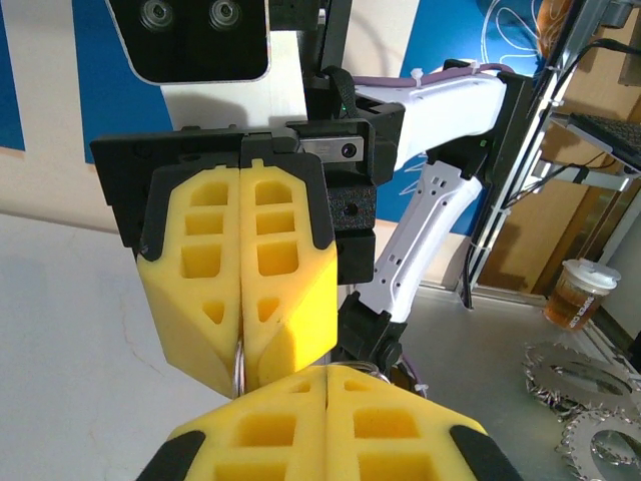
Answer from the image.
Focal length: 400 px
Query: How much does the plastic cup @ (586,281) measure along its longest side, in meters? No need to be exact.
Result: 0.14
